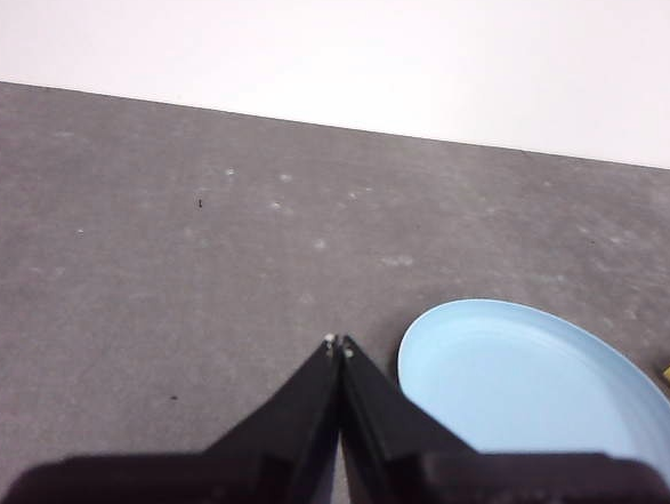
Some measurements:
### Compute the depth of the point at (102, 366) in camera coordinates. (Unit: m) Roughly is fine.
0.34

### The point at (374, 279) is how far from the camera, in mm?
483

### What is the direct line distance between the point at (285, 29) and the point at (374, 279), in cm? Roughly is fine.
43

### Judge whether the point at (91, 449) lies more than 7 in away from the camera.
Yes

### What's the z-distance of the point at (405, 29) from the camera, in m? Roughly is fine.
0.75

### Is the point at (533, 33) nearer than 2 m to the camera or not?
Yes

